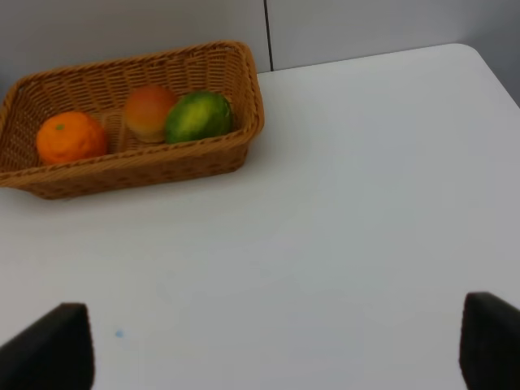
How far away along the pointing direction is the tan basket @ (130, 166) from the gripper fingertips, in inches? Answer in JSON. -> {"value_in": 14.0}
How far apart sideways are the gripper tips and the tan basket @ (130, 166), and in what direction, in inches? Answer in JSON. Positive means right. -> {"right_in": -5.1}
